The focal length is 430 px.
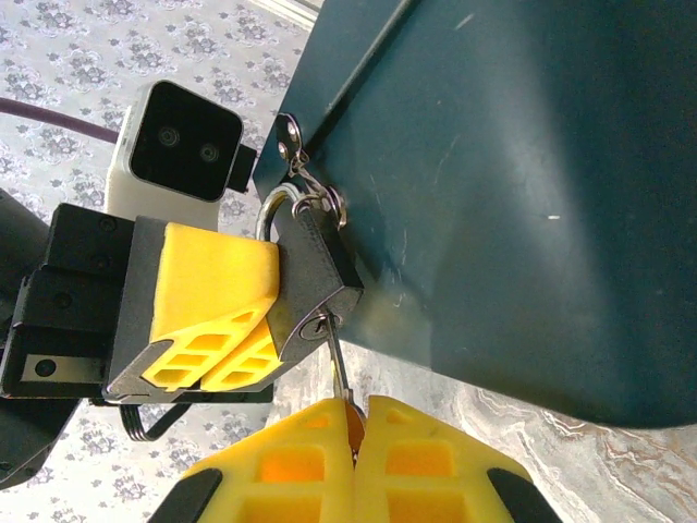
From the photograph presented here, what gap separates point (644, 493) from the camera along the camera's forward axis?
136mm

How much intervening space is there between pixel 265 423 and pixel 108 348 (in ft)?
1.940

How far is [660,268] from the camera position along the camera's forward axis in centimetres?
6.3

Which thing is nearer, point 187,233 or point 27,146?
point 187,233

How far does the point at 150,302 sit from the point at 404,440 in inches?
3.05

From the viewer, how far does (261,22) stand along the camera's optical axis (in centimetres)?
70.9

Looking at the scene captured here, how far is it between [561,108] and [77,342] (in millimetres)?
163

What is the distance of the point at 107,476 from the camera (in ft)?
2.058

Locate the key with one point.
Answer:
(339, 365)

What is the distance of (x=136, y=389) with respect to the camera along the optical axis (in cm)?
13.0

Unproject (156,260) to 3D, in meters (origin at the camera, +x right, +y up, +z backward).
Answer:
(-0.054, 0.000, -0.118)

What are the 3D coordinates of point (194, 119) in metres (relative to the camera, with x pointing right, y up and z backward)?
(-0.067, 0.061, -0.181)

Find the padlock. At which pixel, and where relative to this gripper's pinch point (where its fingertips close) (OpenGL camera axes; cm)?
(313, 274), offset (-1.0, 3.2, -1.1)

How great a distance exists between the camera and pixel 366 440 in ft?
0.236

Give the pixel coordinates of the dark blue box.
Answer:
(490, 163)

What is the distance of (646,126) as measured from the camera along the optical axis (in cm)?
6.3

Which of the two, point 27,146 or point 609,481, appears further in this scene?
point 27,146

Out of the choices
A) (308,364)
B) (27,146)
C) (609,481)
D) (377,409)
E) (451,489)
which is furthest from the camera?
(27,146)

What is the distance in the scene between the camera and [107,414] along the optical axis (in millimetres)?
628

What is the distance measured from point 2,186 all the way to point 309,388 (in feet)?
1.714
